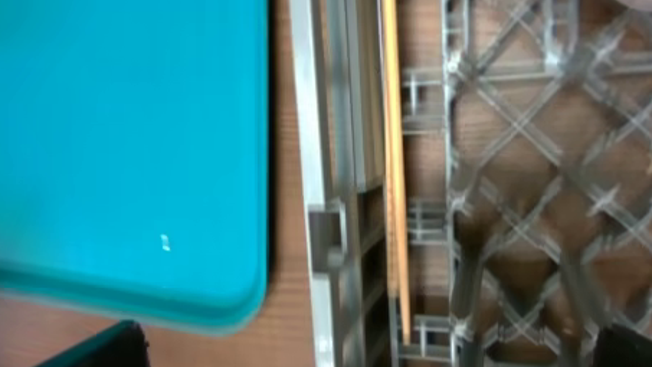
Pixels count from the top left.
Which is closer to where the photo was taken from, pixel 347,39 or pixel 245,334?
(A) pixel 245,334
(B) pixel 347,39
(B) pixel 347,39
is the camera less than 10 centimeters away from pixel 515,10
(A) Yes
(B) No
(B) No
pixel 307,279 further than 20 centimeters from cam
(A) Yes
(B) No
(A) Yes
Depth to pixel 361,233, please.
(A) 38 centimeters
(B) 61 centimeters
(C) 15 centimeters
(D) 24 centimeters
(D) 24 centimeters
I'd like to know which is nearer the camera: pixel 160,347 or pixel 646,128.
(A) pixel 646,128
(B) pixel 160,347
(A) pixel 646,128
Please give distance of pixel 515,10 from pixel 646,128.
(A) 9 centimeters
(B) 20 centimeters
(A) 9 centimeters
How far is pixel 160,347 from pixel 245,334?
(A) 5 centimeters
(B) 8 centimeters
(C) 3 centimeters
(D) 2 centimeters
(B) 8 centimeters
